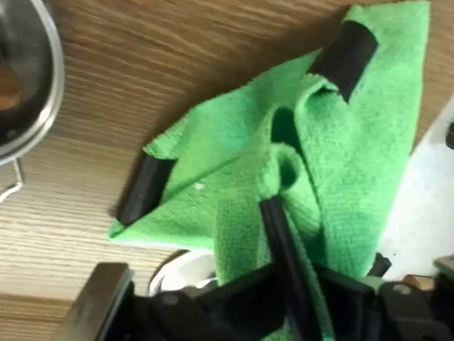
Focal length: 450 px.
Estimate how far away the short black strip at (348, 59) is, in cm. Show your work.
Physical span ≈ 1.8 cm
Edges: (328, 45), (363, 70)
Span in the image = sqrt((363 - 328)^2 + (70 - 45)^2) = 43 px
Depth = focal length * physical span / span in the image = 450 * 1.8 / 43 = 18.8 cm
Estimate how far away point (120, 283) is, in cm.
12.6
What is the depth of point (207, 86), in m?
0.223
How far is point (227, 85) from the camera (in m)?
0.225
